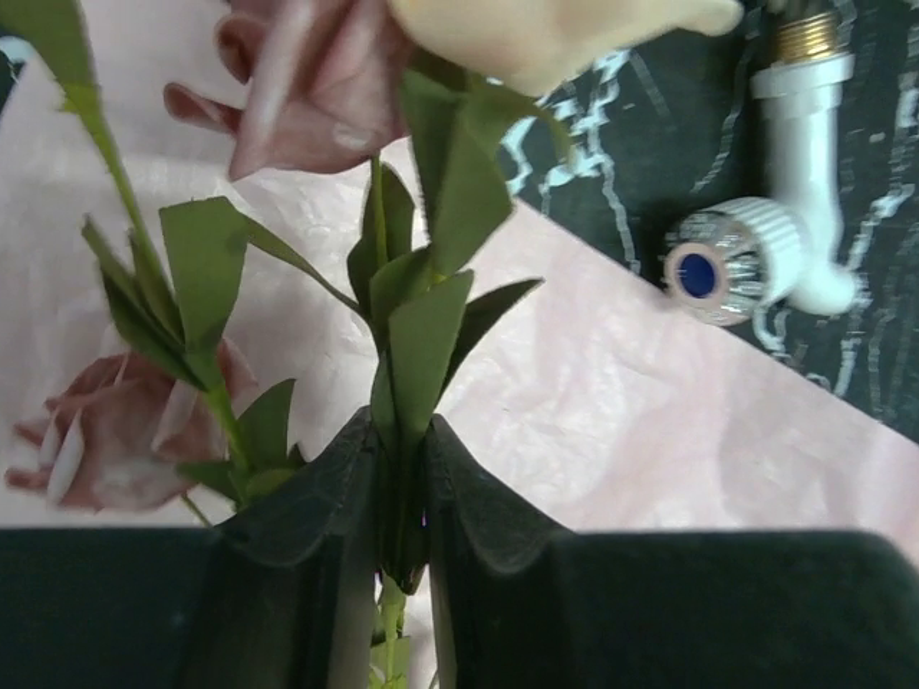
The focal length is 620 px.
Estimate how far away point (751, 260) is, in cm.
19.2
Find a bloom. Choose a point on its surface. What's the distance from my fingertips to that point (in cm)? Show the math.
Where the fingertips would meet: pixel (399, 424), depth: about 14.9 cm
Bloom: pixel (131, 424), depth: about 15.7 cm
Ahead = object depth - fingertip depth = 15.7 - 14.9 = 0.8 cm
Right of the fingertips: about -6.8 cm
Down from the fingertips: about 0.1 cm
Total distance = sqrt(ahead^2 + right^2 + down^2) = sqrt(0.8^2 + (-6.8)^2 + 0.1^2) = 6.8 cm
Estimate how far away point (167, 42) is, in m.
0.15
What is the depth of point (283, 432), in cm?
16.9
